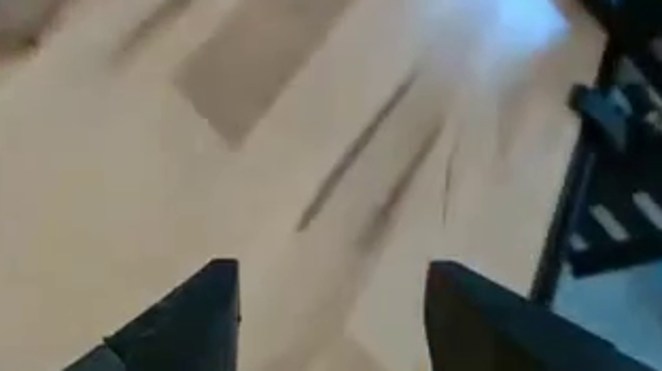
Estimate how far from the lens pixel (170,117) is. 11.6 inches
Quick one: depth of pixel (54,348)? 9.2 inches
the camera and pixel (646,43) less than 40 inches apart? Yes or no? yes
